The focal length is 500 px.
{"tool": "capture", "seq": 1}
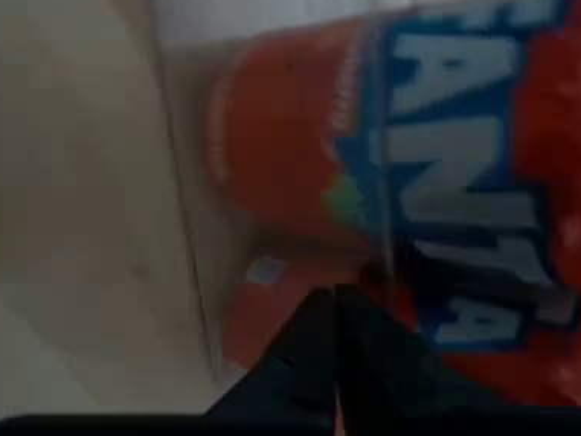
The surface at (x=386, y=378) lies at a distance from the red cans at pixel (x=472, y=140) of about 5.2 centimeters.
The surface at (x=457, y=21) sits 10.2 centimeters from the camera.
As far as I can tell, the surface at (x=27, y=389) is 13.6 centimeters from the camera.
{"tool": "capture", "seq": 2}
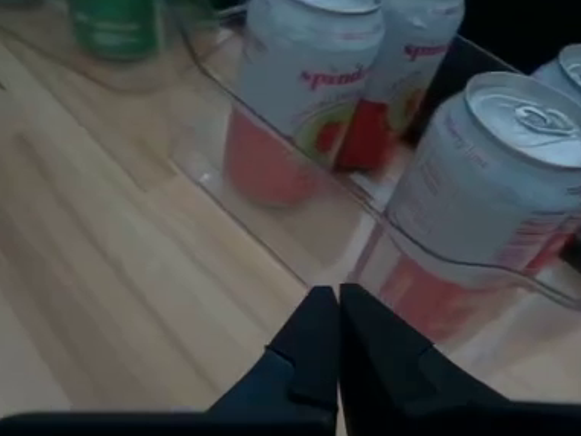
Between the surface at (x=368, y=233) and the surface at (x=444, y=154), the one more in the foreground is the surface at (x=444, y=154).
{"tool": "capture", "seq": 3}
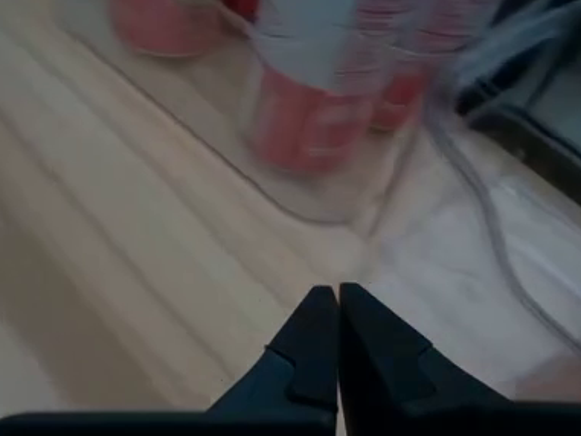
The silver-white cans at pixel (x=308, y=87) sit 20.9 centimeters from the camera.
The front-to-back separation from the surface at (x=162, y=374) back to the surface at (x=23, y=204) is 3.0 centimeters.
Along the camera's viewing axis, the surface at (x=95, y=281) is 19.6 centimeters out.
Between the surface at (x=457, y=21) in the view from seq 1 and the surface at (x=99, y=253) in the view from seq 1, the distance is 11.3 centimeters.
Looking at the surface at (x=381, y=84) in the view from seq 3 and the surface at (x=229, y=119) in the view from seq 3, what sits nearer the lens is the surface at (x=381, y=84) in the view from seq 3.
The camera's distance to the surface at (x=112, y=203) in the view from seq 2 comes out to 27.6 centimeters.
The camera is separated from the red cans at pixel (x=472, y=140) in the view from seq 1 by 9.5 centimeters.
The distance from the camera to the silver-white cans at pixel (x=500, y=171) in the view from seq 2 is 18.3 centimeters.
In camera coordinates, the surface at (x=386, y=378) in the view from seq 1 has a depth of 6.5 centimeters.
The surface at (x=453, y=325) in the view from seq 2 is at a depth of 24.3 centimeters.
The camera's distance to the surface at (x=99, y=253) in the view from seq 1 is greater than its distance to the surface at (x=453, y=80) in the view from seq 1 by 4.8 centimeters.
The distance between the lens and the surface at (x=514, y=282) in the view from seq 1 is 10.5 centimeters.
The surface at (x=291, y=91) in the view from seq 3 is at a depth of 21.4 centimeters.
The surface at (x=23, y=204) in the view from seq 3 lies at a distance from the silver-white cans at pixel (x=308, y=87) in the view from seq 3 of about 13.2 centimeters.
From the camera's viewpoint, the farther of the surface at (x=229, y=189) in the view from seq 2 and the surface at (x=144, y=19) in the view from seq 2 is the surface at (x=144, y=19) in the view from seq 2.
